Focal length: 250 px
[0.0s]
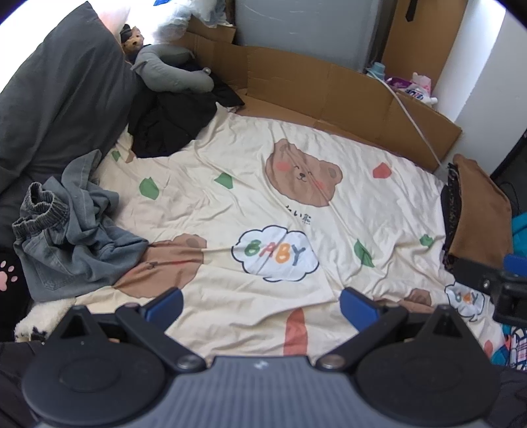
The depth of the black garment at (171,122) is 645 mm.
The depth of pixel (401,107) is 589 mm.
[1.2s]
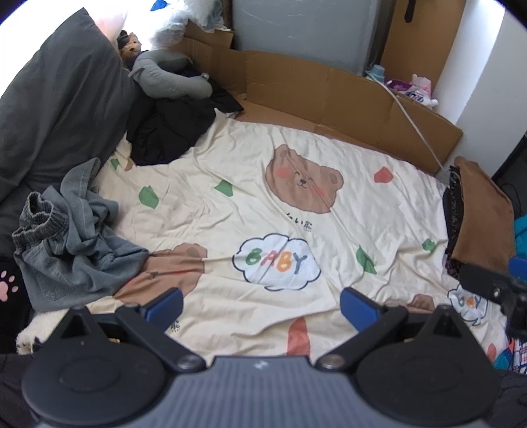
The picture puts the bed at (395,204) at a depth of 623 mm.
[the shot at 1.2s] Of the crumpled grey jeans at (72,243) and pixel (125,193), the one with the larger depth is pixel (125,193).
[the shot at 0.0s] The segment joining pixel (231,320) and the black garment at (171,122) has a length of 576 mm.
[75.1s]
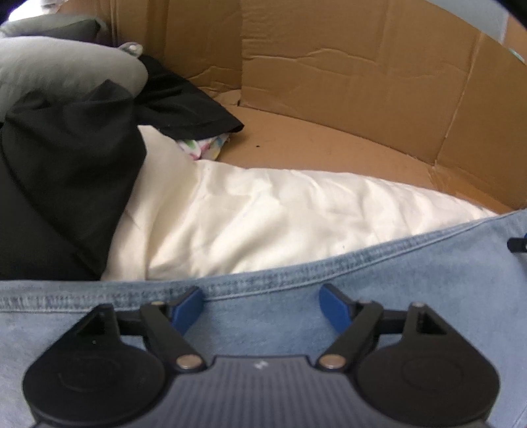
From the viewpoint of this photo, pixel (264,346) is 119 mm away.
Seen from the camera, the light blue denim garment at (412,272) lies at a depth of 149 mm.
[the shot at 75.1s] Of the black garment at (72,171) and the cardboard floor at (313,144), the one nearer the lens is the black garment.
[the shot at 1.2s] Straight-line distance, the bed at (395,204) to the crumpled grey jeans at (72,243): 834 mm.
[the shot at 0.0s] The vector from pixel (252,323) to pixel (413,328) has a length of 409 mm.
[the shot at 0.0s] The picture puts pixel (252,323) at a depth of 459 mm.
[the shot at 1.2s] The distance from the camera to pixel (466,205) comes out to 475 mm.
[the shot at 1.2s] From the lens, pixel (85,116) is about 509 mm away.
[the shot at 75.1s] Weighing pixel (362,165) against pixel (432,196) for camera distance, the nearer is pixel (432,196).
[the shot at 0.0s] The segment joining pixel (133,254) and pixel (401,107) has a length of 850 mm.
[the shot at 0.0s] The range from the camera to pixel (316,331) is 463 mm.
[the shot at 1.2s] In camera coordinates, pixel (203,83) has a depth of 714 mm.
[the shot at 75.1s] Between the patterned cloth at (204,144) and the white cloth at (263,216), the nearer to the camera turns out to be the white cloth.
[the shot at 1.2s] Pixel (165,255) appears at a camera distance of 534 mm.
